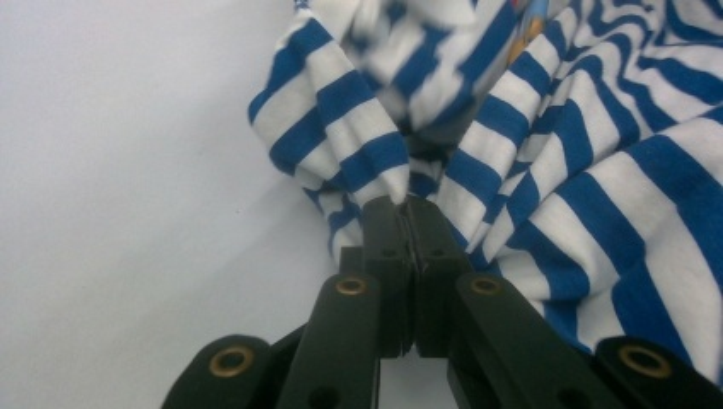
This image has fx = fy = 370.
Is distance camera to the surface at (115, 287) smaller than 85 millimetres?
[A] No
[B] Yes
A

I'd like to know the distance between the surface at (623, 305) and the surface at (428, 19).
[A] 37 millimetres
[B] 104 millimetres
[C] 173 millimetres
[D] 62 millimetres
B

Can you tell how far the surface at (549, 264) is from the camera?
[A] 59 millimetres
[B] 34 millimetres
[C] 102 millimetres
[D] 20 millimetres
C

